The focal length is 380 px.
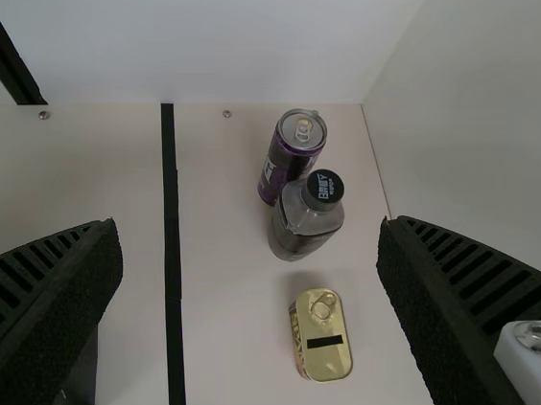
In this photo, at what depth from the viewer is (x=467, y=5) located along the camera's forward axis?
15.18 inches

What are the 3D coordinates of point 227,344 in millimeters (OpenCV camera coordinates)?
(-51, 169, 448)

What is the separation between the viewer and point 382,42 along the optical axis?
51.3 cm

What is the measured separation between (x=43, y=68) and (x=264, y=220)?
0.344 m

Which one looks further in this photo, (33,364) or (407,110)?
(407,110)

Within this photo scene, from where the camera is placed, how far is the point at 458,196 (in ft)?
1.380

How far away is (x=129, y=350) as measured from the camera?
42.8 centimetres

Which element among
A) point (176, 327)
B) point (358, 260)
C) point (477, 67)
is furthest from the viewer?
point (358, 260)

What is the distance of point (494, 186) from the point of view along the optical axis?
1.208 feet

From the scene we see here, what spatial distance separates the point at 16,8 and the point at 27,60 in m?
0.077

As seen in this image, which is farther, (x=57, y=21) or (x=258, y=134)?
(x=258, y=134)

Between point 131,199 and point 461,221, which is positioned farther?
point 131,199

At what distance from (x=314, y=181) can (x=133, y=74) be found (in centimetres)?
30.8

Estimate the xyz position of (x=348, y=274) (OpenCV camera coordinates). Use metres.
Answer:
(0.106, 0.098, 0.510)

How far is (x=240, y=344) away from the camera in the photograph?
17.72 inches

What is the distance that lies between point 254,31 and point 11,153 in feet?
1.175

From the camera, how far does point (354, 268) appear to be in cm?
51.4

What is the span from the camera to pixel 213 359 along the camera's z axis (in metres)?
0.439

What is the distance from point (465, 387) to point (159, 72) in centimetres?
52.9

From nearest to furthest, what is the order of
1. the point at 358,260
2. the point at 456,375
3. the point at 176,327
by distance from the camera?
the point at 456,375 → the point at 176,327 → the point at 358,260

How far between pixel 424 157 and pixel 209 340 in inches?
13.72

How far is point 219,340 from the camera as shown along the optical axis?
448 mm

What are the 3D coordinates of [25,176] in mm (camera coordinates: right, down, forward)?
(-319, -34, 491)
